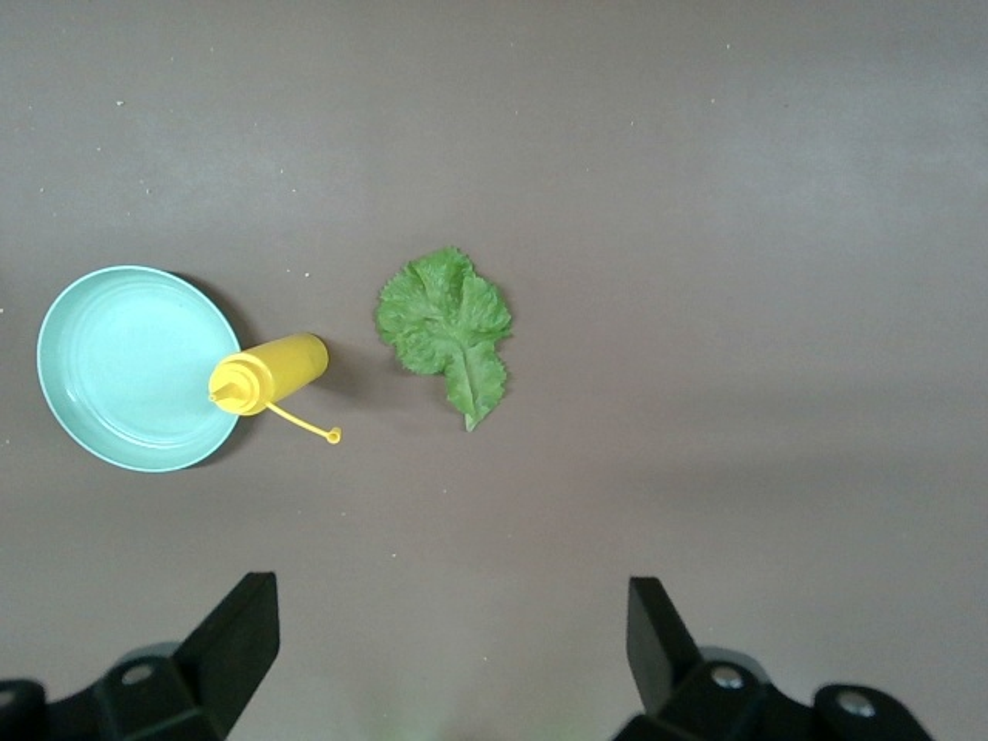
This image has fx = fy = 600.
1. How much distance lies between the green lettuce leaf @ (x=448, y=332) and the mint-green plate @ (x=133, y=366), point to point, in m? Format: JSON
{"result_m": 0.312}
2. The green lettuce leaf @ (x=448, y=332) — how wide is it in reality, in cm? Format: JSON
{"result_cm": 14.3}
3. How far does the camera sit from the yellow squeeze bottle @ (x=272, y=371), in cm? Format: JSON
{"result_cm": 44.7}
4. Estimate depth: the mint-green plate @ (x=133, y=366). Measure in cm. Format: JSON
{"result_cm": 57.9}
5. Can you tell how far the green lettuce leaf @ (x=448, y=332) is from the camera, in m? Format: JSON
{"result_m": 0.556}
